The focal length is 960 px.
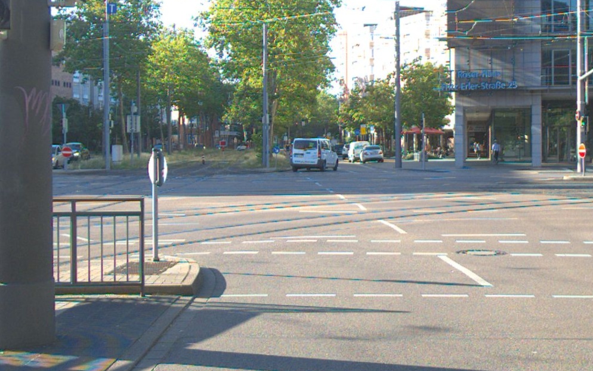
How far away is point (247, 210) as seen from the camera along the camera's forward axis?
78.2ft

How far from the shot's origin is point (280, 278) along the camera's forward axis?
1160 centimetres

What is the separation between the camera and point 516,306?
30.4 ft

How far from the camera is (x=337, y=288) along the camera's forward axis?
10754 mm

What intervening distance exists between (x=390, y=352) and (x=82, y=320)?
9.50 ft

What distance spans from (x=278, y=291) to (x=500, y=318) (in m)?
2.73

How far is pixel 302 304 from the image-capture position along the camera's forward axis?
31.5ft

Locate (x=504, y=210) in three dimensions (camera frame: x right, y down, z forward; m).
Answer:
(4.89, 0.57, 22.45)

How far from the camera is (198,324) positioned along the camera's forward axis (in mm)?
8569

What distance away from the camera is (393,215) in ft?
70.7

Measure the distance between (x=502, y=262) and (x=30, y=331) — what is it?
723 centimetres

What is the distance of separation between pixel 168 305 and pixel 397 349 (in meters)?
2.82

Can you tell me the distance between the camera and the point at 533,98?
203 feet

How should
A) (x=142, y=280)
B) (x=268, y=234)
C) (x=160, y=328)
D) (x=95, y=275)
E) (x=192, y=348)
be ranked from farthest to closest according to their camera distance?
(x=268, y=234)
(x=95, y=275)
(x=142, y=280)
(x=160, y=328)
(x=192, y=348)

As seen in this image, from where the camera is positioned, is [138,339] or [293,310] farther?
[293,310]

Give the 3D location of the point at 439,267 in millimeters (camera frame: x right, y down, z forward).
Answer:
(1849, 1008, 12348)

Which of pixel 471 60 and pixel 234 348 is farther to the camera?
pixel 471 60

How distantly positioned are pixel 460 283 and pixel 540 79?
5325cm

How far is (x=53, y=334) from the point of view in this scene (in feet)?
25.1

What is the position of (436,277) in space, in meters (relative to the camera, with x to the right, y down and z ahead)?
(1.69, 1.05, 11.56)

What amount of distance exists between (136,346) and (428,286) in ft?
14.0

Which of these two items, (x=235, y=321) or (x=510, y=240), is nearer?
(x=235, y=321)

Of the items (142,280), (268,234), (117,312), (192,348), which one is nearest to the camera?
(192,348)
